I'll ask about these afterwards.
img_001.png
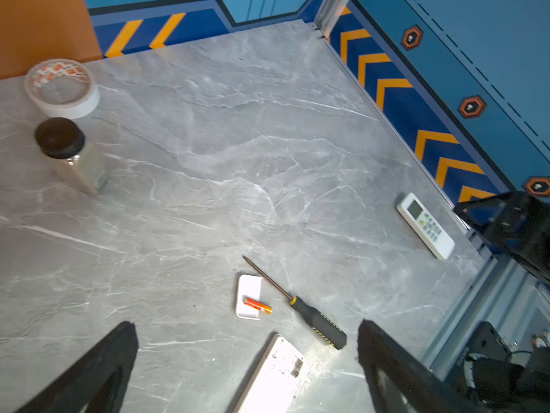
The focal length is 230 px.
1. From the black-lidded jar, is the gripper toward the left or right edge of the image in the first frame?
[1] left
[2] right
2
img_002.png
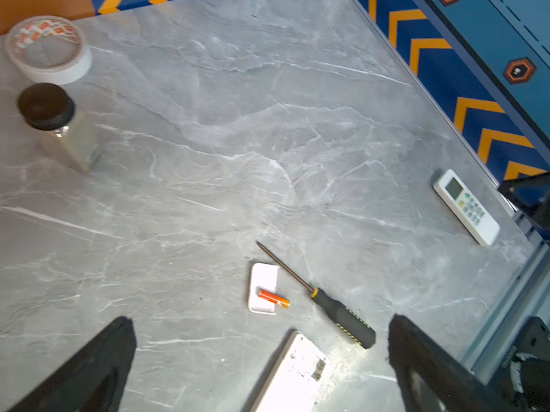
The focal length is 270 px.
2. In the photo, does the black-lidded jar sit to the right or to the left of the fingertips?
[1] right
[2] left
2
